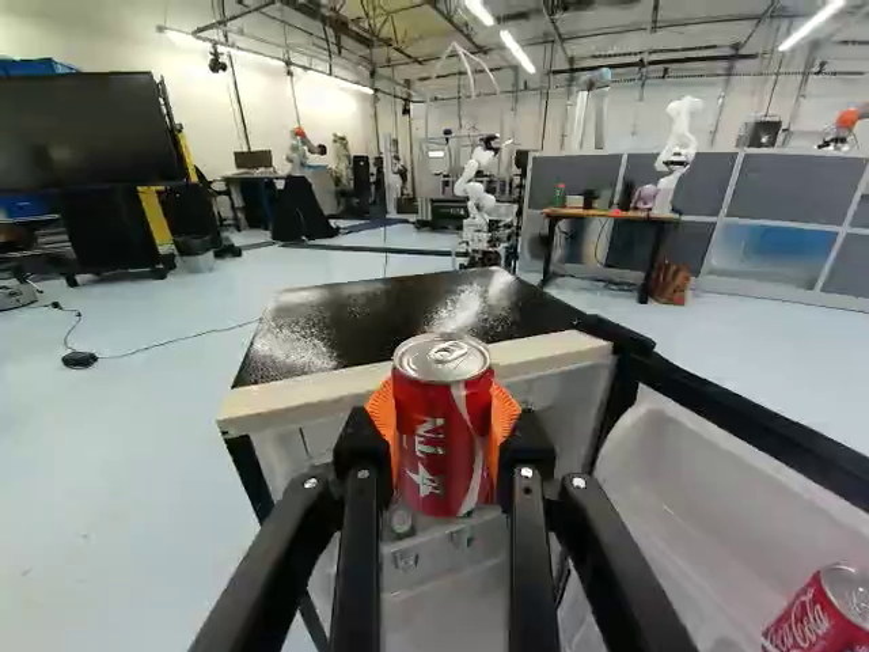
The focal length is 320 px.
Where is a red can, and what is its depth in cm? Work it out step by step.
Location: (432, 356)
Endpoints: (442, 334), (442, 515)
Span in the image = 515 - 334 = 181 px
Physical span ≈ 10.3 cm
Depth = focal length * physical span / span in the image = 320 * 10.3 / 181 = 18.2 cm
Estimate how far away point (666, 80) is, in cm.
581.9
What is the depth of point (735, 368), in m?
1.832
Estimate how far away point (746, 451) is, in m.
0.296
